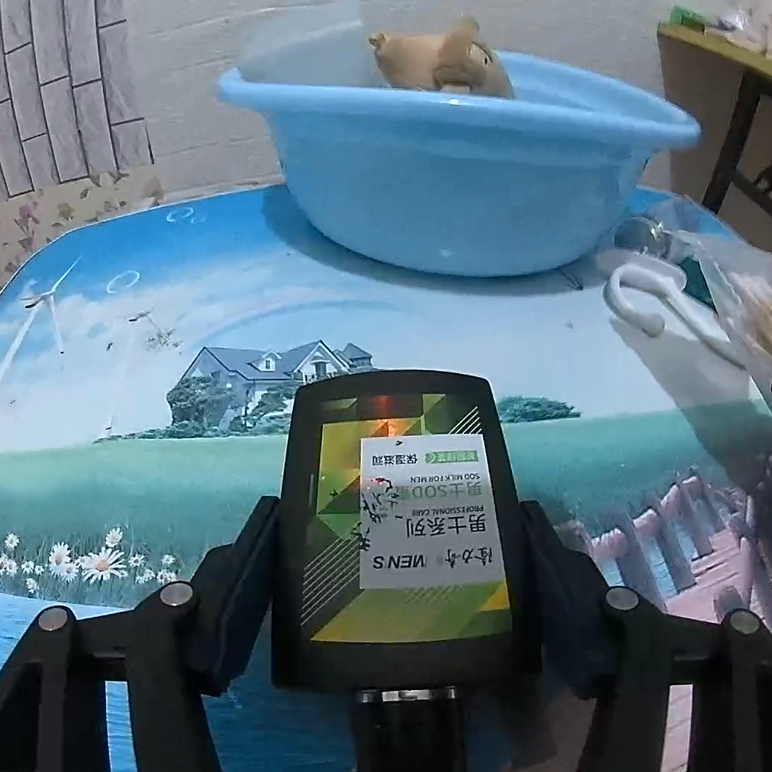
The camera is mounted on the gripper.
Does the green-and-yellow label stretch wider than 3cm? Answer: yep
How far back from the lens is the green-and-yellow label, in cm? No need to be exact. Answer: 10
